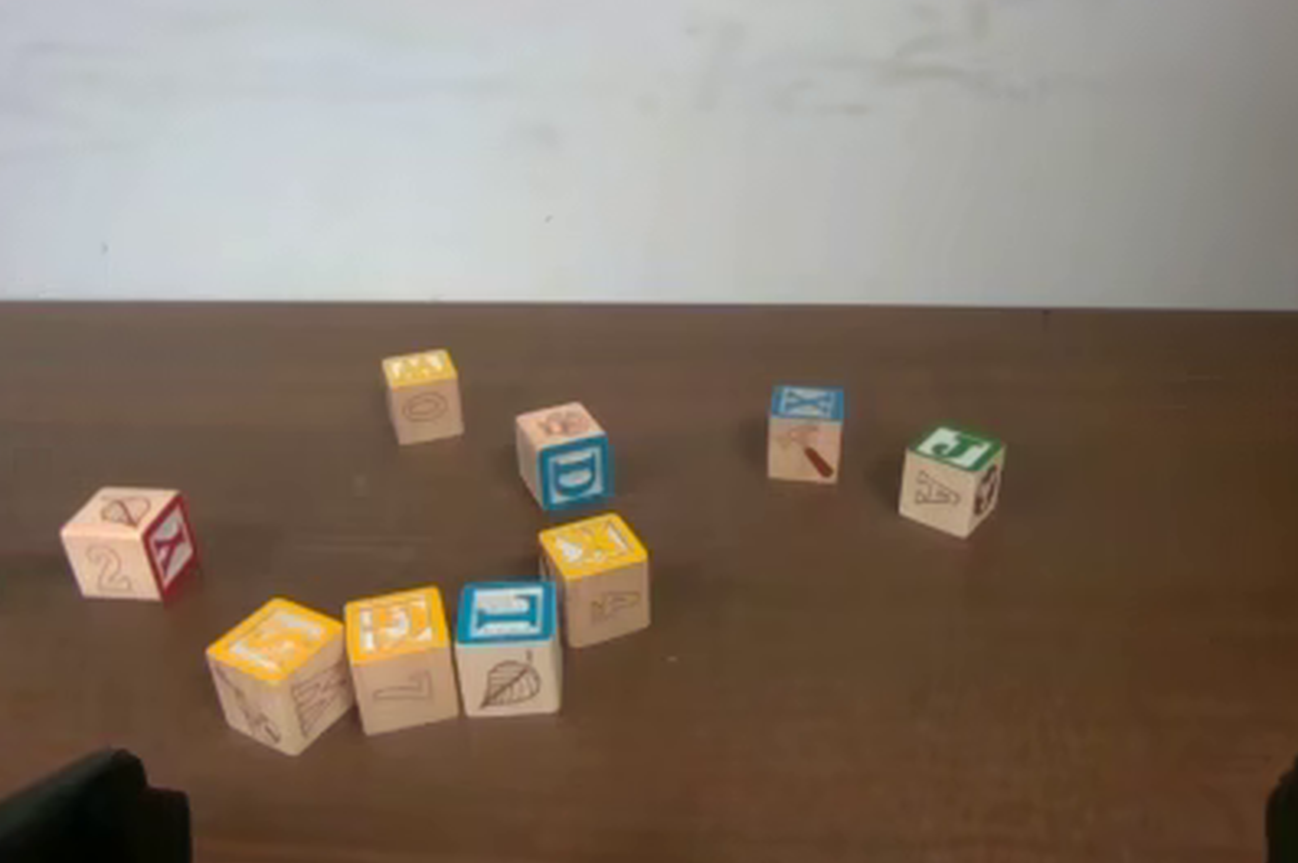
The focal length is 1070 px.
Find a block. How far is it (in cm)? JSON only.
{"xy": [276, 661], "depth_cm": 31.7}
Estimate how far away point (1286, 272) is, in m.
0.61
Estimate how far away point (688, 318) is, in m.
0.61
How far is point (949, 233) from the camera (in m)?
0.60
